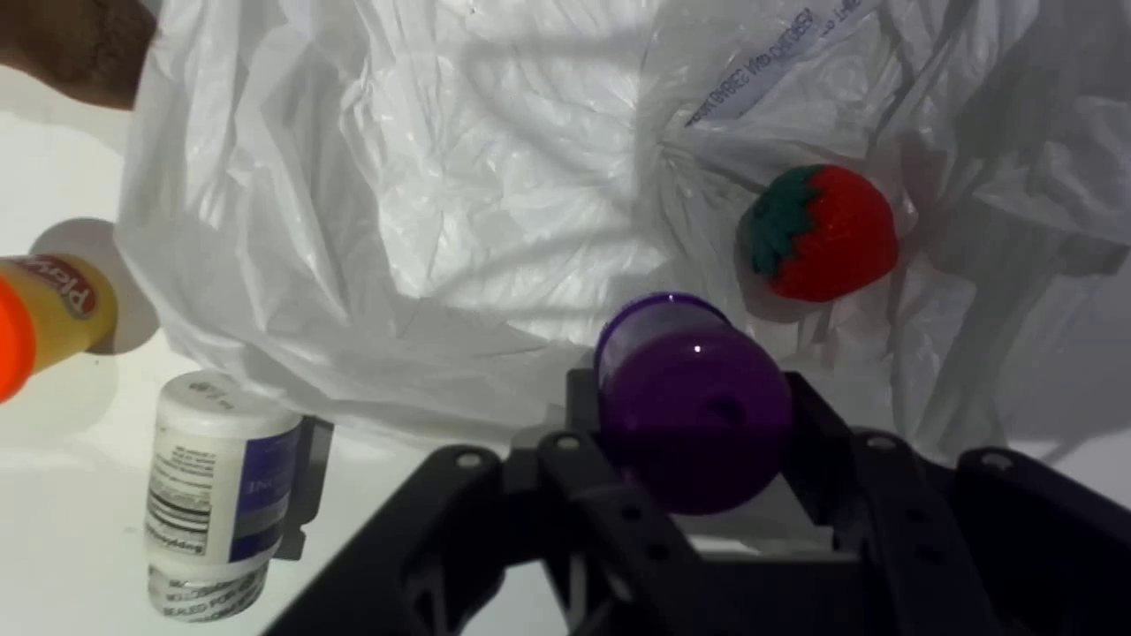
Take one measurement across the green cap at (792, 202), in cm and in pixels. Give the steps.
Physical span: about 3.8 cm
Opposite edges: (751, 264), (818, 165)
Span in pixels = sqrt((818 - 751)^2 + (264 - 165)^2) = 120 px
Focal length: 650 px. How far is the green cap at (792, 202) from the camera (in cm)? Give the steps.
Distance = focal length * physical span / span in pixels = 650 * 3.8 / 120 = 20.6 cm
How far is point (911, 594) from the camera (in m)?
0.078
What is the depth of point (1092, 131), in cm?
16.5
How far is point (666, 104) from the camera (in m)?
0.222
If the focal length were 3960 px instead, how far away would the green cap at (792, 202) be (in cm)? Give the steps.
Distance = focal length * physical span / span in pixels = 3960 * 3.8 / 120 = 125.4 cm
